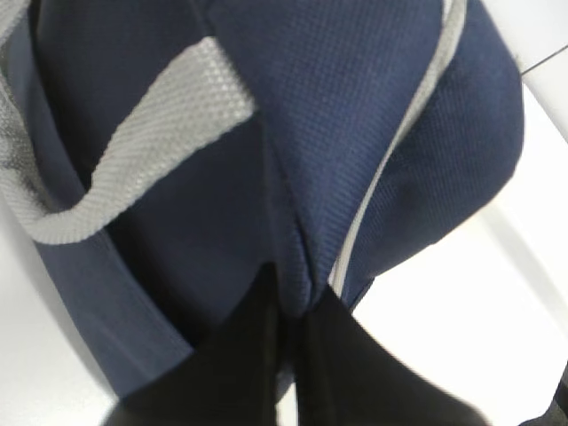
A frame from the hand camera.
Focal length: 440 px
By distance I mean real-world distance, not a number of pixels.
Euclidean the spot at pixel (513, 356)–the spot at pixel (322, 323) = 15 inches
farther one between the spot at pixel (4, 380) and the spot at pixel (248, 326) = the spot at pixel (4, 380)
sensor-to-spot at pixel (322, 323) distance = 3 inches
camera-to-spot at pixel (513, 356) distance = 16 inches
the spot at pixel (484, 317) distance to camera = 15 inches
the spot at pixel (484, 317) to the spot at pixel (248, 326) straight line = 14 inches
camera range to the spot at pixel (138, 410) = 2 inches
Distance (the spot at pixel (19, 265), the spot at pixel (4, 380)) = 2 inches
